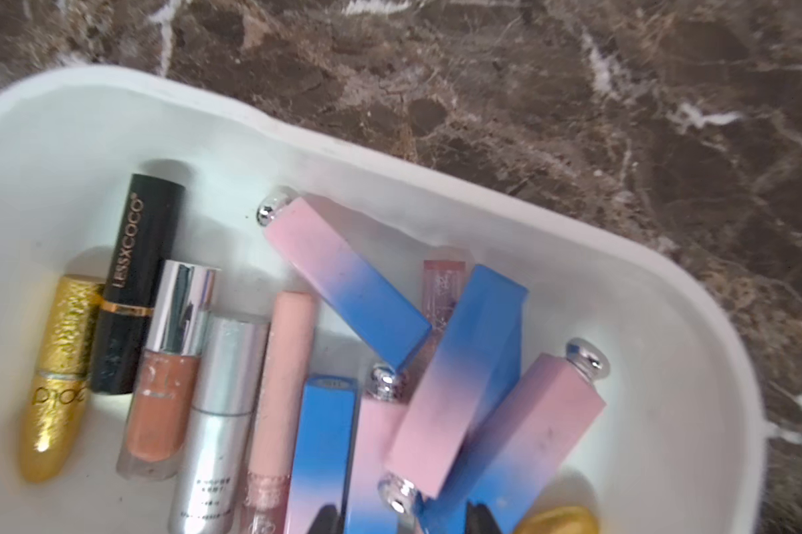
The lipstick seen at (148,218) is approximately 1.8 centimeters in width.
